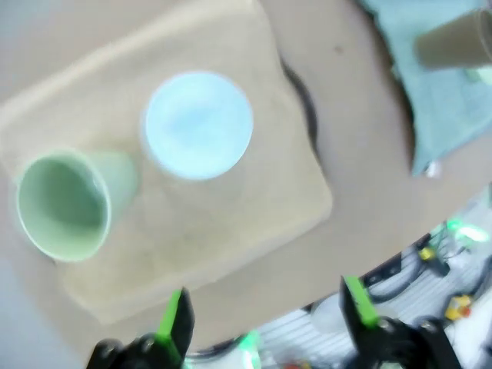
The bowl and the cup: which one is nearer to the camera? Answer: cup
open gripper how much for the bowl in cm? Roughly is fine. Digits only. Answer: 12
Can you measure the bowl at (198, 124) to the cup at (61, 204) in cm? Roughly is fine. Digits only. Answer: 16
